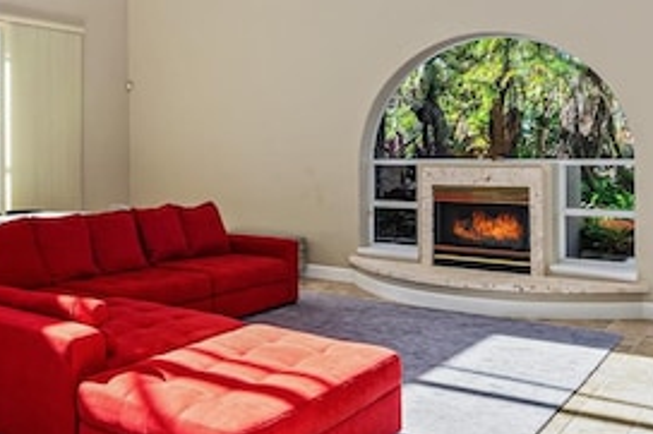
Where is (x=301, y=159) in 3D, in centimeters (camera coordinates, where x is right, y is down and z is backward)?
(-29, -58, -734)

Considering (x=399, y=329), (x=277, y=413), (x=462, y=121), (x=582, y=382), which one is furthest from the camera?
(x=462, y=121)

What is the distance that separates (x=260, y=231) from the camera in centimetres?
767

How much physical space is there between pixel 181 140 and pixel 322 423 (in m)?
5.83

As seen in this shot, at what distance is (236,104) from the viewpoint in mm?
7666

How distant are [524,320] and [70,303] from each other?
3.74 m

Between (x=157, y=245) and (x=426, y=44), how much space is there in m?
3.00

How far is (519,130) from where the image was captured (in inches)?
267

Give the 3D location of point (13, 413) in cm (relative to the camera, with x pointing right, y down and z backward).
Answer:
(-127, 81, -280)

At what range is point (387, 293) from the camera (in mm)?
6483

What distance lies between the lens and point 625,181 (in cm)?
647

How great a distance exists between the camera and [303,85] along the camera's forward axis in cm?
728

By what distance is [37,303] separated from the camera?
319cm

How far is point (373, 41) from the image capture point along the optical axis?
6907 mm

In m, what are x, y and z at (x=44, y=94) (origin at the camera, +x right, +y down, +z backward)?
(-2.97, -1.29, -7.20)

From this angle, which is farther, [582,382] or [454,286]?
[454,286]

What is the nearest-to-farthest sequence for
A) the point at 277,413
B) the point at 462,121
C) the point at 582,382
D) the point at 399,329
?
the point at 277,413 < the point at 582,382 < the point at 399,329 < the point at 462,121

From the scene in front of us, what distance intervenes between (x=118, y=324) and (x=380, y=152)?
4.27 m

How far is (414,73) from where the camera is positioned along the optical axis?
7.08m

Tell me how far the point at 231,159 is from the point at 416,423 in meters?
4.69

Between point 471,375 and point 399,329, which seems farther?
point 399,329

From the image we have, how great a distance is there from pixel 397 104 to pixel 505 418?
13.4 ft

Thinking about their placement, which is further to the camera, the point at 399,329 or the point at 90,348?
the point at 399,329
